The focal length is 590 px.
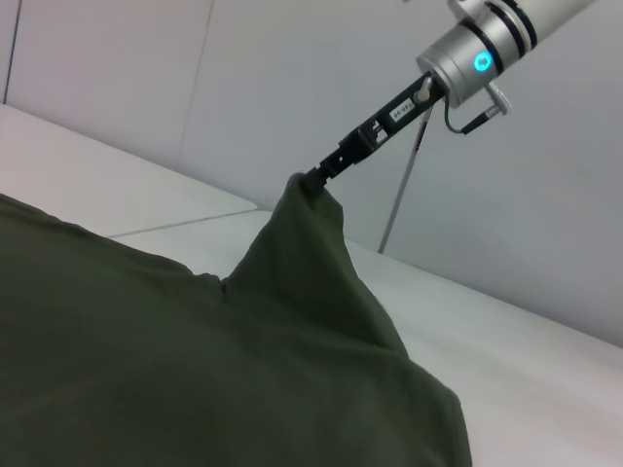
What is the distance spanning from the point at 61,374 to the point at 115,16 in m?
0.751

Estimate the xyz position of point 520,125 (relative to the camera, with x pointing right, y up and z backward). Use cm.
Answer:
(26.4, 13.7, -73.4)

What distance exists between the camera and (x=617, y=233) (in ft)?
2.331

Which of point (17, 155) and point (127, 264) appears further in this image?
point (17, 155)

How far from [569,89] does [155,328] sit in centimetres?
55.7

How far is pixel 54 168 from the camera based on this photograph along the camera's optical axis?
760 millimetres

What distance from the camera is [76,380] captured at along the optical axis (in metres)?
0.345

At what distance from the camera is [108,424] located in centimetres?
31.7

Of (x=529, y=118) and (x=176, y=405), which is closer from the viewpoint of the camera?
(x=176, y=405)

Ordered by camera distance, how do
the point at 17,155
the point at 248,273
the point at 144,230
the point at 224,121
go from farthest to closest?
1. the point at 224,121
2. the point at 17,155
3. the point at 144,230
4. the point at 248,273

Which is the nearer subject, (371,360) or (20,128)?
(371,360)

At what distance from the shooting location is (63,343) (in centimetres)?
37.8

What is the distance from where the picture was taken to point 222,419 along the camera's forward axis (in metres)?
0.349

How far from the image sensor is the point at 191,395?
36.4cm

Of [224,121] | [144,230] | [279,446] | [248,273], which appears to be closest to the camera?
[279,446]

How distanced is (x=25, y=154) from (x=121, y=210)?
20.7 cm

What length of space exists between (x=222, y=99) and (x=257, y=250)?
446 mm

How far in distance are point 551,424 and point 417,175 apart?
402mm

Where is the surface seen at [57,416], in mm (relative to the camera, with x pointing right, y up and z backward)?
(-128, -94, -311)

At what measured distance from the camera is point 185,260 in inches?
23.22

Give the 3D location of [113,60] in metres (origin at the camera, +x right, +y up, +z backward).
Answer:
(-0.307, 0.284, -0.961)

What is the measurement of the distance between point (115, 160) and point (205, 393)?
61.7 centimetres

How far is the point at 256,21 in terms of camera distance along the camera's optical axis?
33.45 inches
